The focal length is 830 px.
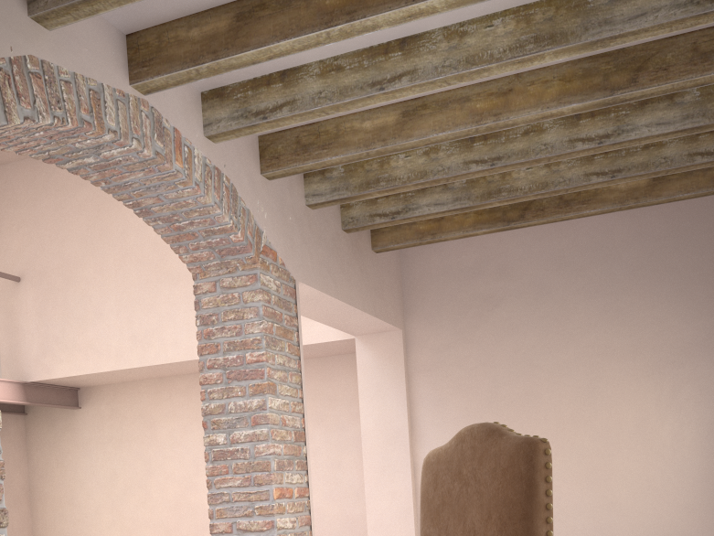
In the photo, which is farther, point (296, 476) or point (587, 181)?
point (587, 181)

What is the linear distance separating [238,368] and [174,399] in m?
3.86

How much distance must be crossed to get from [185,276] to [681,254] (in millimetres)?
3939

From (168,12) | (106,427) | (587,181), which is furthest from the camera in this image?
(106,427)

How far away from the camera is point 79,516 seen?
8.04m

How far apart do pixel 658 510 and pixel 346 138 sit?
10.7 feet

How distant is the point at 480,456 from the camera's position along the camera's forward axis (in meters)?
2.07

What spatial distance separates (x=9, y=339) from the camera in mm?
7894

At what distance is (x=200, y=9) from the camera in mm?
3489

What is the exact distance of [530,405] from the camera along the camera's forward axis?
5.98 metres

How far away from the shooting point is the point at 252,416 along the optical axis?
165 inches

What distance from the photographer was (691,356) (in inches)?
223

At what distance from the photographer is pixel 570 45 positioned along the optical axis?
3498 millimetres

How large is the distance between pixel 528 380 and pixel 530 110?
2.49 meters

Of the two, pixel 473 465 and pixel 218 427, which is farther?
pixel 218 427

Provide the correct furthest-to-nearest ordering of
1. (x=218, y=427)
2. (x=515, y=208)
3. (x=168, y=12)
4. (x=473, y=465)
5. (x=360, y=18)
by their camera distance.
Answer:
(x=515, y=208) > (x=218, y=427) > (x=168, y=12) > (x=360, y=18) > (x=473, y=465)

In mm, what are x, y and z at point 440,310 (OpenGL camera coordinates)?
(626, -316, -6392)

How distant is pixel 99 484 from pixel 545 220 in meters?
5.09

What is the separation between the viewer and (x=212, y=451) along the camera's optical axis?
424 cm

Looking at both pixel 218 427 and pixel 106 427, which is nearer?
pixel 218 427

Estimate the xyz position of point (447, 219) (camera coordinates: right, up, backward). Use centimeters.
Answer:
(60, 30, -583)

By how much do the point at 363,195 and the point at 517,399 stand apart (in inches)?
80.8

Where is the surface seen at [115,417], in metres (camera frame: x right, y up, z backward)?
(-2.38, -1.43, -8.11)
